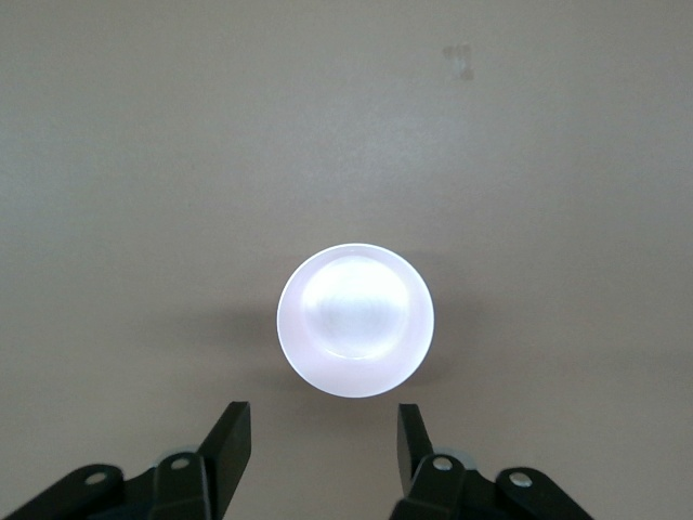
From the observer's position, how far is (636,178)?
0.350m

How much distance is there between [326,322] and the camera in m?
0.358

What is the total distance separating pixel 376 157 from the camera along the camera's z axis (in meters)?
0.348

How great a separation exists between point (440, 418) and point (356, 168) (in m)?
0.229

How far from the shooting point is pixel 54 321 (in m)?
0.361

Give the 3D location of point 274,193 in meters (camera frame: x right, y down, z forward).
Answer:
(-0.063, -0.060, 0.351)

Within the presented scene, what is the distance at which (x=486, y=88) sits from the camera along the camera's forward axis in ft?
1.124

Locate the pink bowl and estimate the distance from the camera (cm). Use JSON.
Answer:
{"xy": [355, 321], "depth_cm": 35.8}

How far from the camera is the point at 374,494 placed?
0.376 m

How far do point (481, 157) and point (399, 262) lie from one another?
11.3cm

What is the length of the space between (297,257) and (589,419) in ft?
0.970

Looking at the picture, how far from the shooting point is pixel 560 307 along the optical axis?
36.0 cm

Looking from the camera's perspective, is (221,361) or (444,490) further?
(221,361)

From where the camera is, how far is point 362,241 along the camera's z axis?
14.00 inches

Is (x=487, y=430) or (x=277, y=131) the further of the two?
(x=487, y=430)

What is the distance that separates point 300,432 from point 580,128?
0.353 meters

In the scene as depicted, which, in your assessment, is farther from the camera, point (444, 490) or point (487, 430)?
point (487, 430)

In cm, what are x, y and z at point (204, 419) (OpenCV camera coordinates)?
(-12.9, 13.7, 36.9)
